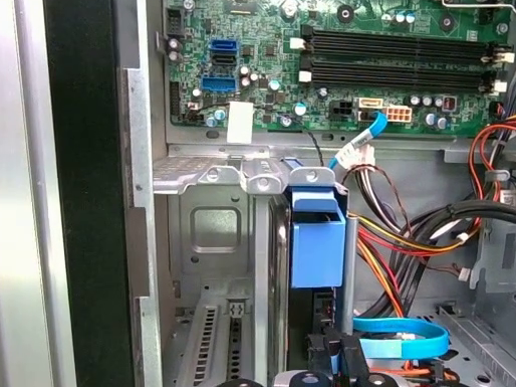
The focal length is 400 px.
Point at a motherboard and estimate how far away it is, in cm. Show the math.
Location: (326, 40)
Edge pixels: (167, 44), (506, 44)
Apparent size = 506 - 167 = 339 px
Real size ≈ 24.1 cm
Depth = focal length * real size / apparent size = 400 * 24.1 / 339 = 28.4 cm
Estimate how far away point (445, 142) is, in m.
0.32
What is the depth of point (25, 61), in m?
0.12
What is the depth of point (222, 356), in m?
0.24
